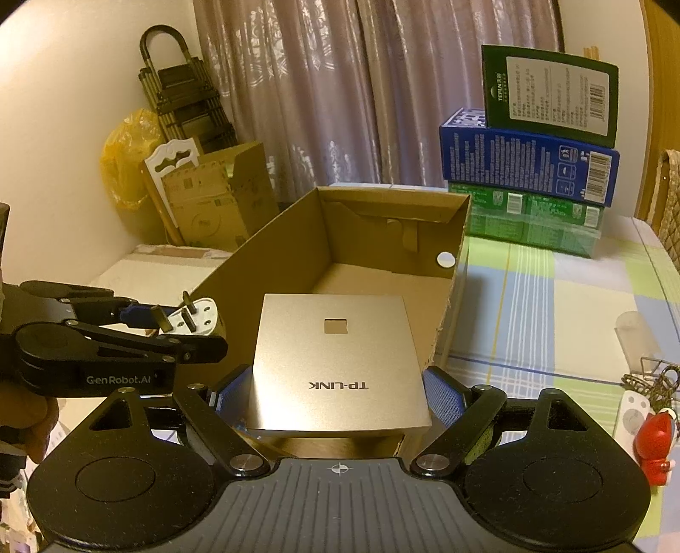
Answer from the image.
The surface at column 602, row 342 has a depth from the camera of 28.8 centimeters.
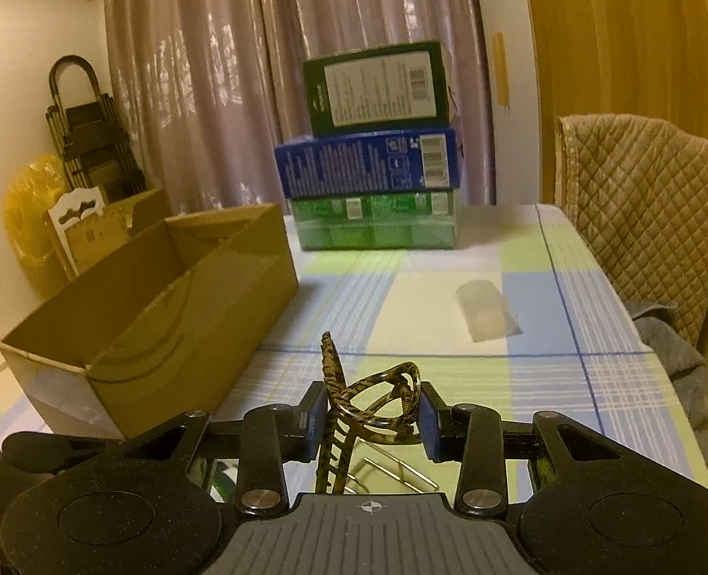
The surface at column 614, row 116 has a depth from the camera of 53.0 centimeters.
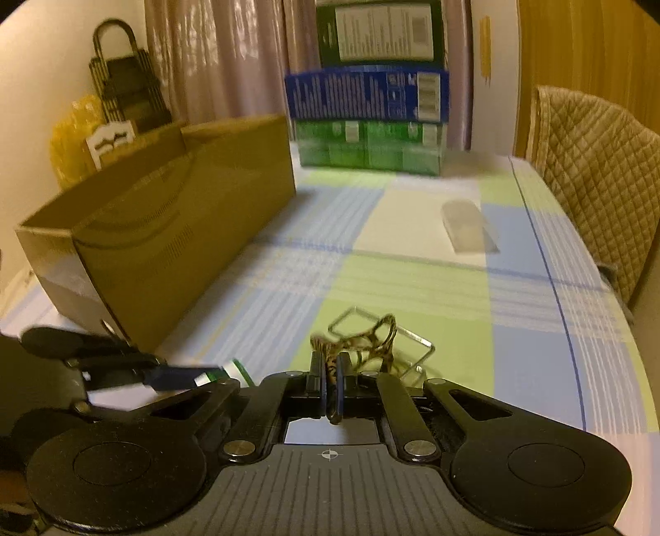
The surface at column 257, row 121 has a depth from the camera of 39.6 centimeters.
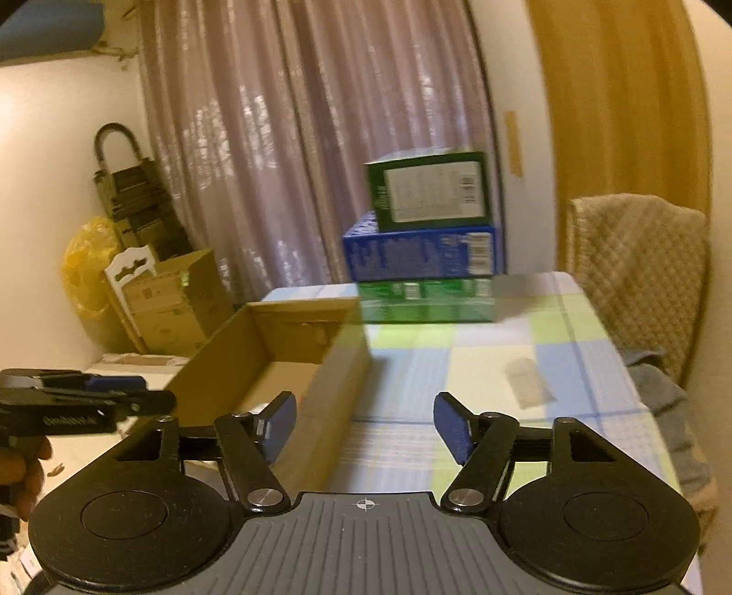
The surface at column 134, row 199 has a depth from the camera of 158.0 centimeters.
